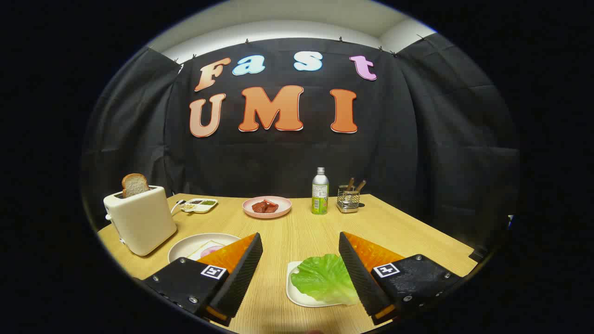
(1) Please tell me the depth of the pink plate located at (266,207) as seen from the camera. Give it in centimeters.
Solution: 58.6 cm
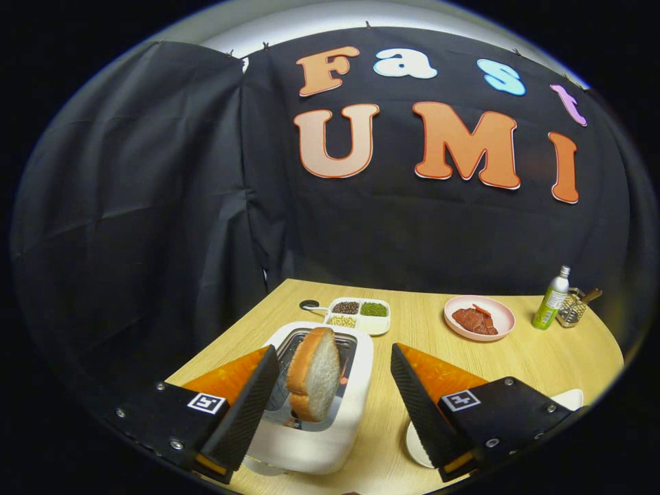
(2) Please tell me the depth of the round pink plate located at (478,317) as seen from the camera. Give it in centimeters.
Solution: 44.3 cm
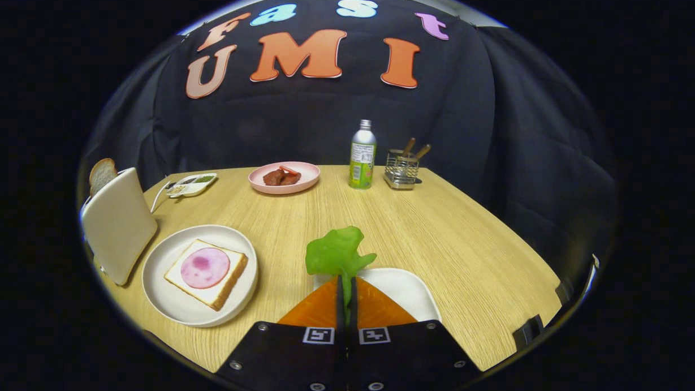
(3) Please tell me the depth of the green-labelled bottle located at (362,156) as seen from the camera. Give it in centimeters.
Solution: 45.6 cm
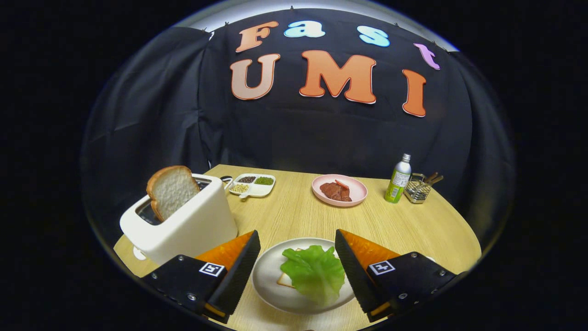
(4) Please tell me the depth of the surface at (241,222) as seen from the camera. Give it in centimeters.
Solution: 36.3 cm
